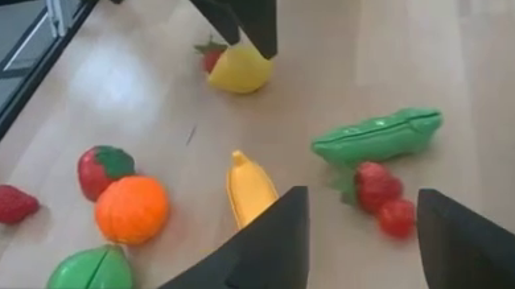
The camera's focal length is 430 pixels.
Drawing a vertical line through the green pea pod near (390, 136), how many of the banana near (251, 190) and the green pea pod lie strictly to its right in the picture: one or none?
none

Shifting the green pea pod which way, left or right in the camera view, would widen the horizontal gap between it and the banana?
right

